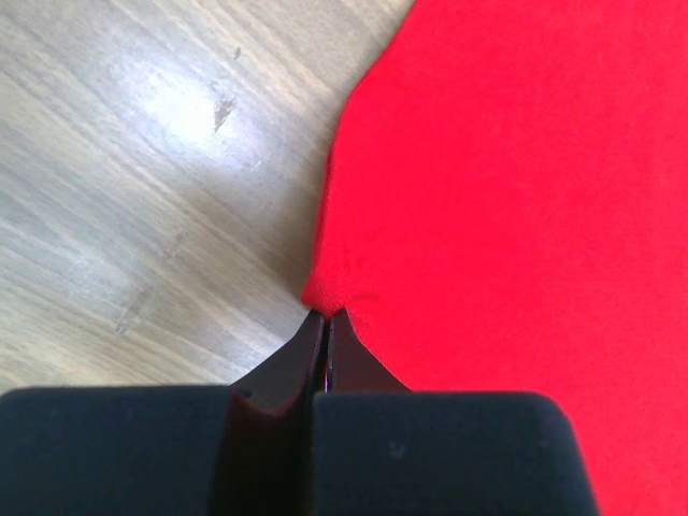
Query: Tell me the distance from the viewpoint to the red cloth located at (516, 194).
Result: about 22.4 cm
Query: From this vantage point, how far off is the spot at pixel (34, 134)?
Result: about 15.8 cm
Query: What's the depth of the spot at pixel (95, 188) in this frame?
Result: about 16.8 cm
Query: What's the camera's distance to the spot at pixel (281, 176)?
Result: about 19.1 cm
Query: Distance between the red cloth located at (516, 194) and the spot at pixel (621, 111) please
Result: about 8.0 cm
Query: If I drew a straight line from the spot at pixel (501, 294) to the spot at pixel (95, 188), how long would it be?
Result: about 20.4 cm
